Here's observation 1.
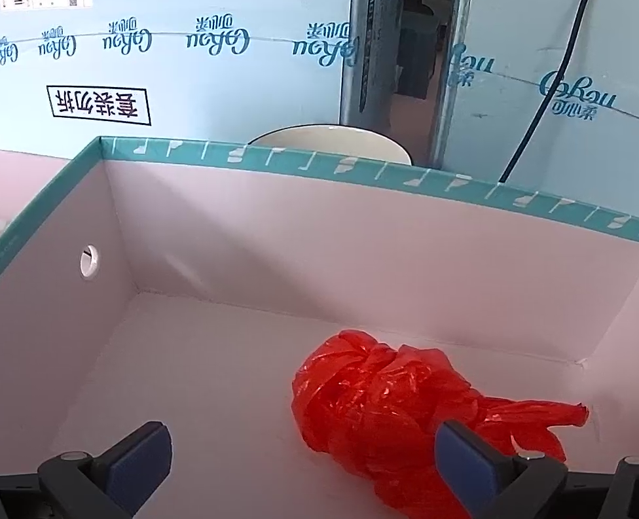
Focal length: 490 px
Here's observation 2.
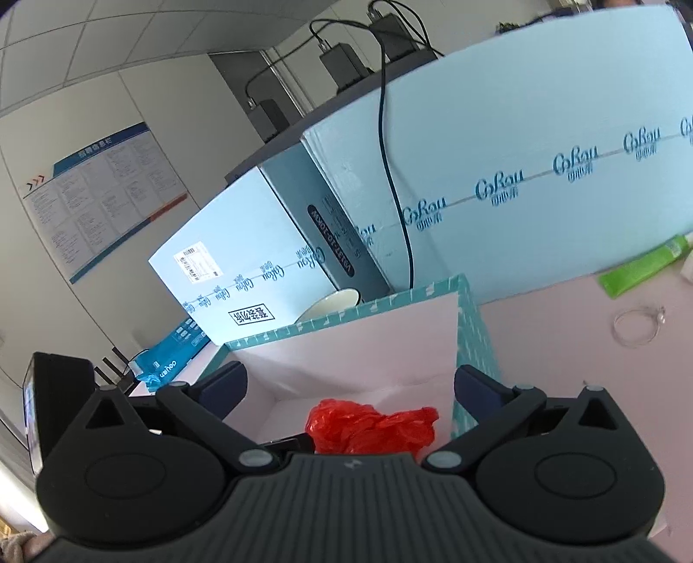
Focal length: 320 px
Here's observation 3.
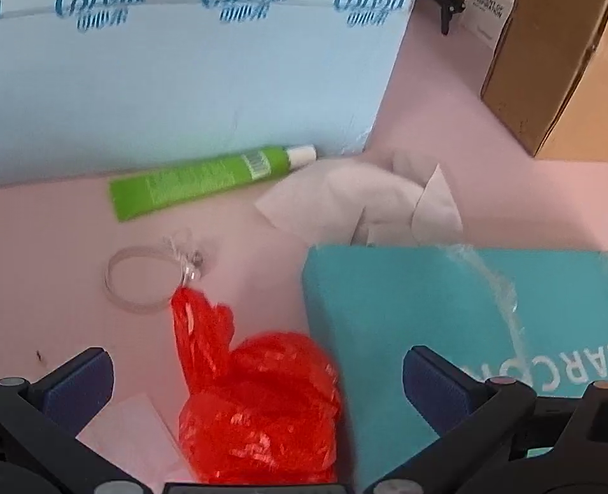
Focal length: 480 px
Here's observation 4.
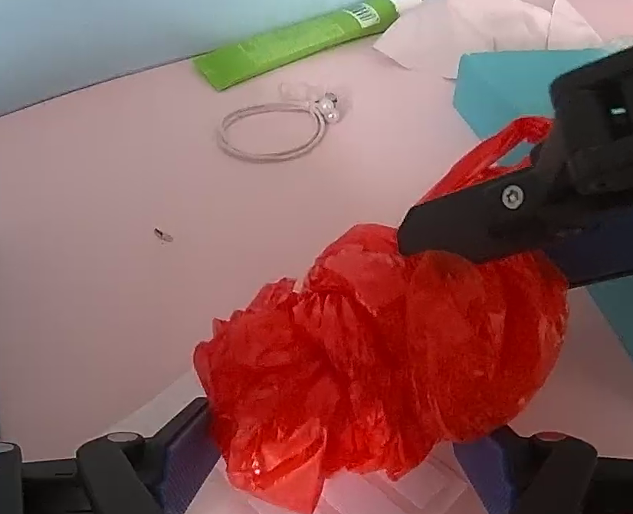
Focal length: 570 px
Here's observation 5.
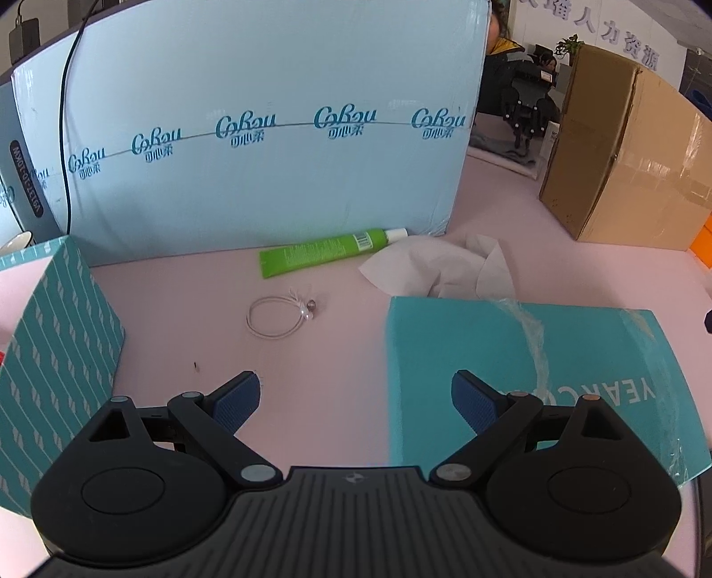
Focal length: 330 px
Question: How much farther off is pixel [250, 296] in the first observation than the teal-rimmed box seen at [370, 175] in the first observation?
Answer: 70 mm

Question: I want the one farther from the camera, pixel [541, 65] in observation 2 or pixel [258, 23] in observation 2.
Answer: pixel [258, 23] in observation 2

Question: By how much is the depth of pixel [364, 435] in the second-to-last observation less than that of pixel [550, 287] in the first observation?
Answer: 126 mm

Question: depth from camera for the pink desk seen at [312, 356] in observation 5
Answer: 259 mm

